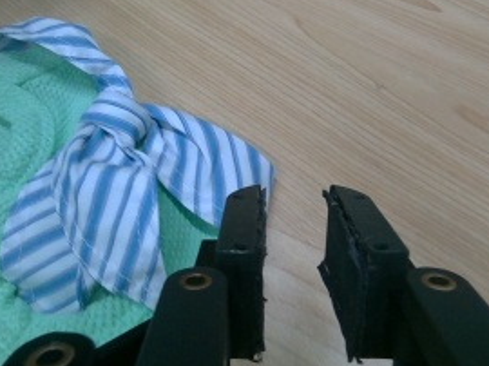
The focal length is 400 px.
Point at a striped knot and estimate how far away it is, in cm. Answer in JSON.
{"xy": [115, 169], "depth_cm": 13.6}
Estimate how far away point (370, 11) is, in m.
0.203
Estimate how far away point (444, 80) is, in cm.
18.3
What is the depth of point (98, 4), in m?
0.209
